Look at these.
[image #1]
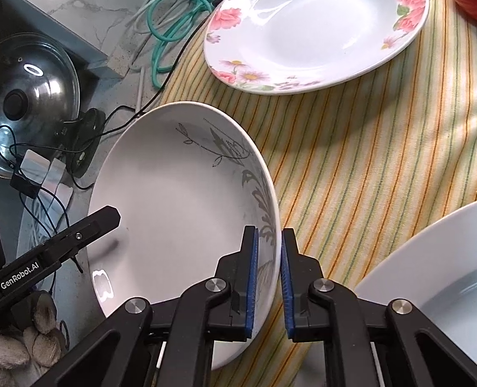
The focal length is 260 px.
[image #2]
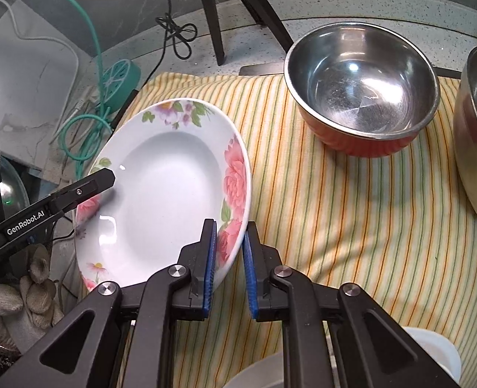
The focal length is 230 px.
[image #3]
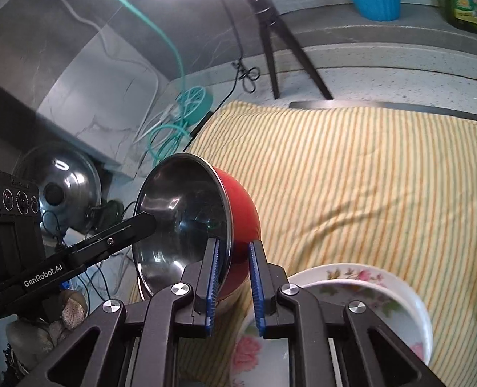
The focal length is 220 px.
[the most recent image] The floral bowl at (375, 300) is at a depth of 14 cm.
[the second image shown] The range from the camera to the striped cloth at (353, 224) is 14 cm.
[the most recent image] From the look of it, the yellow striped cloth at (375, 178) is 22 cm from the camera.
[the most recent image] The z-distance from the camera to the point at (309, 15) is 33 cm.
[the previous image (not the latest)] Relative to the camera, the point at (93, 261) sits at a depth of 16 cm.
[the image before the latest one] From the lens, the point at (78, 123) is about 39 cm away.
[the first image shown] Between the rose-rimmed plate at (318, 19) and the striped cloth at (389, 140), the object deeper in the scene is the rose-rimmed plate.
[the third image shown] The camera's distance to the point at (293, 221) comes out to 25 cm.
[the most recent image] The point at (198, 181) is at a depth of 17 cm.
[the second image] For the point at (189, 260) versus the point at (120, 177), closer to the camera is the point at (189, 260).
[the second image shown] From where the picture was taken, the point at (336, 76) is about 15 cm away.
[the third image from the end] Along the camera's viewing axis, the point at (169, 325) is 7 cm out.
